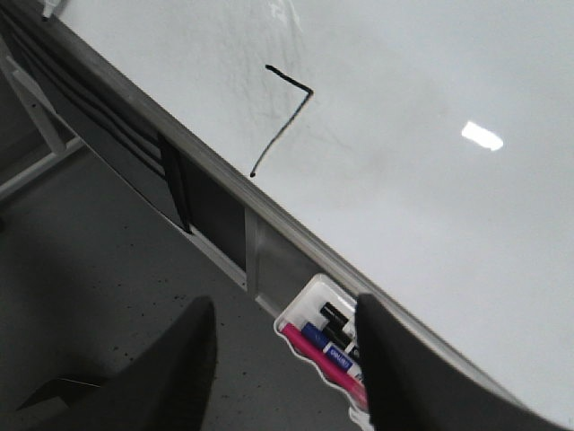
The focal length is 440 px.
- the whiteboard at x=430, y=198 along-axis offset from the jaw tips (centimeters): 18
- lateral gap from the fingertips to the whiteboard at x=430, y=198 (centimeters; positive means right): 10
